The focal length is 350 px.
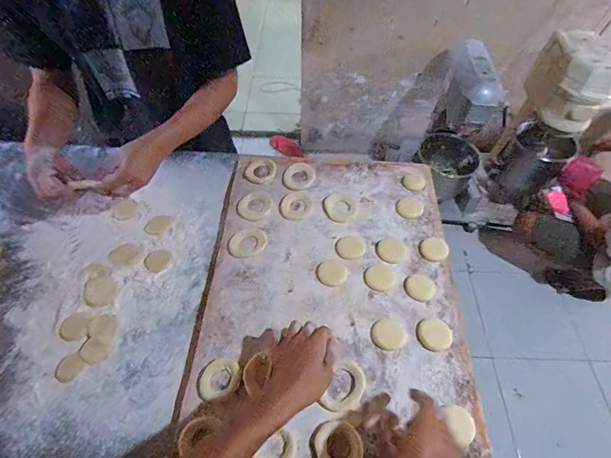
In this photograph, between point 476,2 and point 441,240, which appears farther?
point 476,2

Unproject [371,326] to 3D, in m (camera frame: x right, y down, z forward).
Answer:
(0.104, 0.155, 0.549)

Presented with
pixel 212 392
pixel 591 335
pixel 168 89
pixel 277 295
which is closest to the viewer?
pixel 212 392

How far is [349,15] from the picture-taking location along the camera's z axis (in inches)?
63.57

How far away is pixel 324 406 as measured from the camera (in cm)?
48.0

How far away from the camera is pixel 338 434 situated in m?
0.460

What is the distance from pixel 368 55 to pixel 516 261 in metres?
1.256

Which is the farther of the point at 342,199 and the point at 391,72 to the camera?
the point at 391,72

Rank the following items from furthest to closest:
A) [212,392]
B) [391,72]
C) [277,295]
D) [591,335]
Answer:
[391,72] > [591,335] > [277,295] > [212,392]

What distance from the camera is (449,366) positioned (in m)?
0.516

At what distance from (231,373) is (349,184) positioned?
428 millimetres

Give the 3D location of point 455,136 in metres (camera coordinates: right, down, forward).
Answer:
(0.664, -0.410, 1.535)

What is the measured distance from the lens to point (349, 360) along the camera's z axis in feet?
1.694

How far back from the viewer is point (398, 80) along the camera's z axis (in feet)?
5.910

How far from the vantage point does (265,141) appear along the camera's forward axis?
7.121ft

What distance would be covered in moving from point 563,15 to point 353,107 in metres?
1.069

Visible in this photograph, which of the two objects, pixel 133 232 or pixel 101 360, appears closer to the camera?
pixel 101 360

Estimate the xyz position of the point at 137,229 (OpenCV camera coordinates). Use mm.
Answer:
(-328, 1, 676)

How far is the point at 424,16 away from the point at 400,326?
164.1 centimetres

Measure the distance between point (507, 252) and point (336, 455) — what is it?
1600 millimetres

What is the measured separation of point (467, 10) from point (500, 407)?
1.716 metres

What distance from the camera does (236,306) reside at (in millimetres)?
574

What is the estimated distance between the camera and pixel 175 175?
2.493 ft
